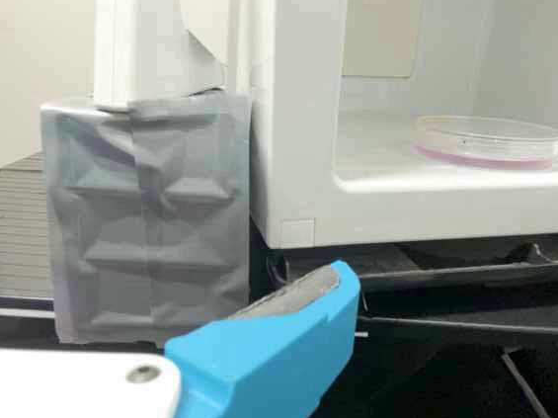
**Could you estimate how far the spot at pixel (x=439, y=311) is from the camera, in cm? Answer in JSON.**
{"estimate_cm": 24.1}

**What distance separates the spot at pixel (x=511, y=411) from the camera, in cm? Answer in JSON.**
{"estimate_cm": 41.5}

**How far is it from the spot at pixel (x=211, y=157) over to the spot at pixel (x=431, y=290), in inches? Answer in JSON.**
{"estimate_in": 5.9}

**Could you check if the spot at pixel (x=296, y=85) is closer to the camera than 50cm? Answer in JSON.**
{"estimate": true}

